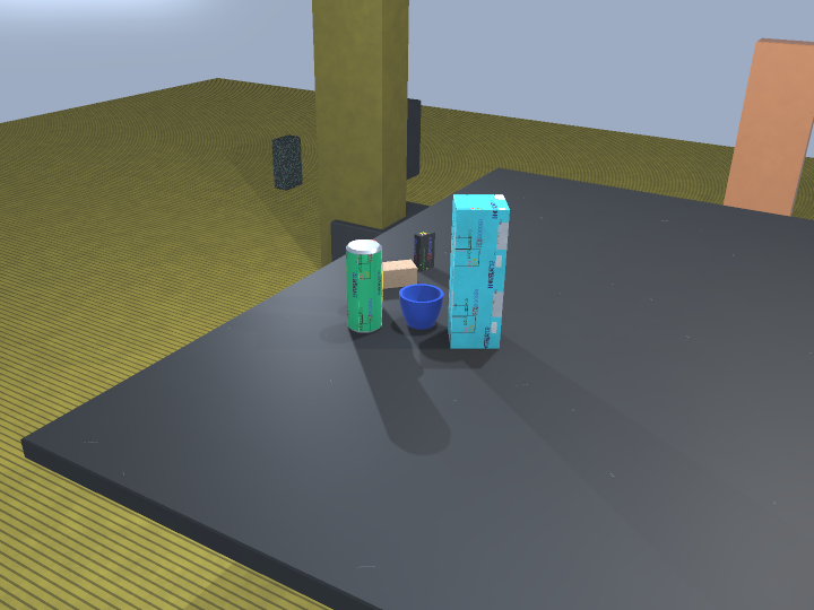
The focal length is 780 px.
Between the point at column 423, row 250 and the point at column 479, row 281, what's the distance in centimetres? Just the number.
30

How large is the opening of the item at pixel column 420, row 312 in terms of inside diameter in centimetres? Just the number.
6

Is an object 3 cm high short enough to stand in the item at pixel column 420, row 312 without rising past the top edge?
Yes

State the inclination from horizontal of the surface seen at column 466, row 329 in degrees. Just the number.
90

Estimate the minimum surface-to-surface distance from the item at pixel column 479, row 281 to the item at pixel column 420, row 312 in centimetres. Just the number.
1

